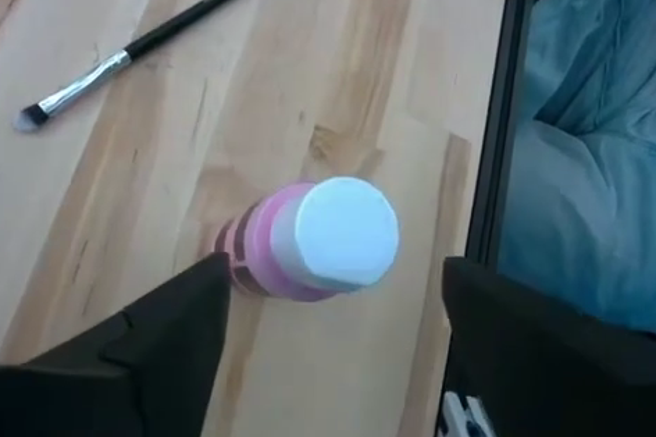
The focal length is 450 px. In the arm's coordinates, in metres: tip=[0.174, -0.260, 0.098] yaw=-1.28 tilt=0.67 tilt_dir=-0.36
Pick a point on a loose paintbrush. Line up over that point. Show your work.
Loose paintbrush: pixel (156, 38)
Going straight down, the gripper lands at: (338, 273)
Gap right in the image ≈ -0.035 m
Gap up in the image ≈ 0.100 m
Image right, in the arm's axes = (cos(yaw), sin(yaw)) = (cos(-1.28), sin(-1.28)) = (0.287, -0.958)
Image up, in the arm's axes = (-sin(yaw), cos(yaw)) = (0.958, 0.287)
Move = gap right * image right + gap up * image up = -0.035 * (0.287, -0.958) + 0.100 * (0.958, 0.287) = (0.086, 0.062) m
Target = tip + move = (0.174, -0.260) + (0.086, 0.062) = (0.260, -0.198) m
Distance to move = sqrt(0.086^2 + 0.062^2) = 0.106 m
Already lined up (within 0.02 m)? 0.106 >= 0.02, so no
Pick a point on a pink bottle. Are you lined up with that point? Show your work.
Pink bottle: pixel (307, 238)
Going straight down, the gripper lands at: (338, 273)
Gap right in the image ≈ -0.005 m
Gap up in the image ≈ 0.009 m
Image right, in the arm's axes = (cos(yaw), sin(yaw)) = (cos(-1.28), sin(-1.28)) = (0.287, -0.958)
Image up, in the arm's axes = (-sin(yaw), cos(yaw)) = (0.958, 0.287)
Move = gap right * image right + gap up * image up = -0.005 * (0.287, -0.958) + 0.009 * (0.958, 0.287) = (0.007, 0.007) m
Target = tip + move = (0.174, -0.260) + (0.007, 0.007) = (0.181, -0.253) m
Distance to move = sqrt(0.007^2 + 0.007^2) = 0.010 m
Lined up (within 0.02 m)? 0.010 < 0.02, so yes
